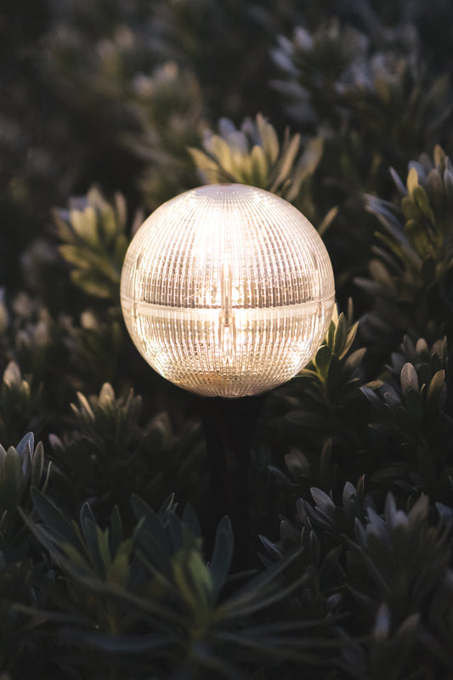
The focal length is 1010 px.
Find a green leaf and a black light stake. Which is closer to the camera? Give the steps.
Green leaf: pixel (221, 557), depth ≈ 50.5 cm
Black light stake: pixel (231, 462), depth ≈ 59.3 cm
Compare the depths: 50.5 < 59.3
Answer: green leaf
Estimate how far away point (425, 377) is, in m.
0.604
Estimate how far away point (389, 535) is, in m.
0.505
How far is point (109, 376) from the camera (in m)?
0.758
